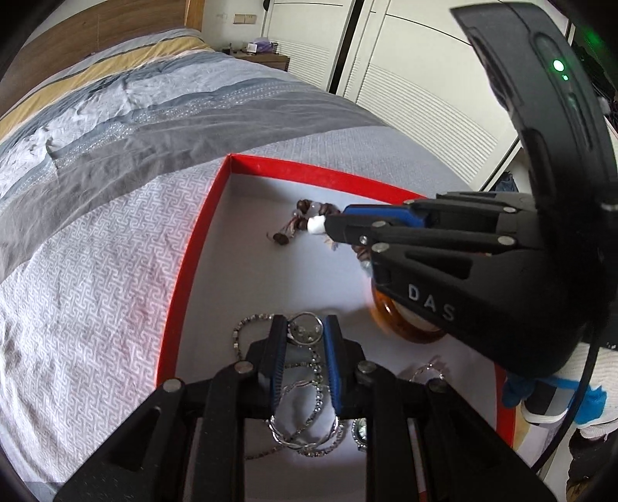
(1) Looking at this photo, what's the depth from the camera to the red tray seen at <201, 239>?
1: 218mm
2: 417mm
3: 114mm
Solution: 3
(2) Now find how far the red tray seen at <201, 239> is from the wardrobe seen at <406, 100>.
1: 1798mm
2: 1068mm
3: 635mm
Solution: 2
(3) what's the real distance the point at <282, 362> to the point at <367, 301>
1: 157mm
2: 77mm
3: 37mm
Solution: 2
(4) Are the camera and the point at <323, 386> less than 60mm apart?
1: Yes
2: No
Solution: 2
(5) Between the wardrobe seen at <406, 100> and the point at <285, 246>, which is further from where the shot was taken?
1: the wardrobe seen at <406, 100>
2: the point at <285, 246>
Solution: 1
